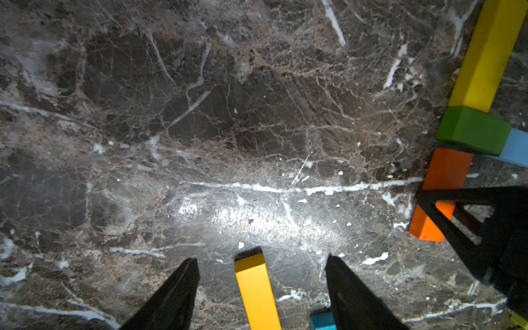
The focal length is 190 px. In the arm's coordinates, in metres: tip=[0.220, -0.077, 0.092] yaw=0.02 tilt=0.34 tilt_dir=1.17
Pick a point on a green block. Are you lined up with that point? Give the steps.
Green block: at (468, 127)
Where the gripper would land: (247, 203)
Gap right in the picture ≈ 0.205 m
Gap up in the picture ≈ 0.065 m
Picture right, in the arm's axes = (cos(yaw), sin(yaw)) = (cos(0.02), sin(0.02)) = (1.000, 0.020)
Picture up, in the arm's axes = (-sin(yaw), cos(yaw)) = (-0.020, 1.000)
Move = gap right · picture right + gap up · picture up = 0.205 · (1.000, 0.020) + 0.065 · (-0.020, 1.000) = (0.204, 0.069) m
Goal = tip + move = (0.220, -0.077) + (0.204, 0.069) = (0.424, -0.008) m
Length of the move = √(0.204² + 0.069²) = 0.215 m
Lined up (within 0.02 m)? 0.215 ≥ 0.02, so no
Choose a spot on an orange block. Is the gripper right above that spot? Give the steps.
Orange block: at (450, 164)
Where the gripper would land: (247, 203)
Gap right in the picture ≈ 0.193 m
Gap up in the picture ≈ 0.032 m
Picture right, in the arm's axes = (cos(yaw), sin(yaw)) = (cos(0.02), sin(0.02)) = (1.000, 0.020)
Picture up, in the arm's axes = (-sin(yaw), cos(yaw)) = (-0.020, 1.000)
Move = gap right · picture right + gap up · picture up = 0.193 · (1.000, 0.020) + 0.032 · (-0.020, 1.000) = (0.192, 0.036) m
Goal = tip + move = (0.220, -0.077) + (0.192, 0.036) = (0.412, -0.041) m
Length of the move = √(0.192² + 0.036²) = 0.195 m
Lined up (within 0.02 m)? 0.195 ≥ 0.02, so no
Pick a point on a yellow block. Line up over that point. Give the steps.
Yellow block: at (250, 267)
Where the gripper would land: (247, 203)
Gap right in the picture ≈ 0.001 m
Gap up in the picture ≈ -0.053 m
Picture right, in the arm's axes = (cos(yaw), sin(yaw)) = (cos(0.02), sin(0.02)) = (1.000, 0.020)
Picture up, in the arm's axes = (-sin(yaw), cos(yaw)) = (-0.020, 1.000)
Move = gap right · picture right + gap up · picture up = 0.001 · (1.000, 0.020) + (-0.053) · (-0.020, 1.000) = (0.002, -0.053) m
Goal = tip + move = (0.220, -0.077) + (0.002, -0.053) = (0.222, -0.130) m
Length of the move = √(0.002² + (-0.053)²) = 0.053 m
Lined up before the move (within 0.02 m)? 0.053 ≥ 0.02, so no
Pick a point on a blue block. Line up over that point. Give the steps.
Blue block: at (321, 319)
Where the gripper would land: (247, 203)
Gap right in the picture ≈ 0.079 m
Gap up in the picture ≈ -0.128 m
Picture right, in the arm's axes = (cos(yaw), sin(yaw)) = (cos(0.02), sin(0.02)) = (1.000, 0.020)
Picture up, in the arm's axes = (-sin(yaw), cos(yaw)) = (-0.020, 1.000)
Move = gap right · picture right + gap up · picture up = 0.079 · (1.000, 0.020) + (-0.128) · (-0.020, 1.000) = (0.082, -0.126) m
Goal = tip + move = (0.220, -0.077) + (0.082, -0.126) = (0.302, -0.203) m
Length of the move = √(0.082² + (-0.126)²) = 0.150 m
Lined up before the move (within 0.02 m)? 0.150 ≥ 0.02, so no
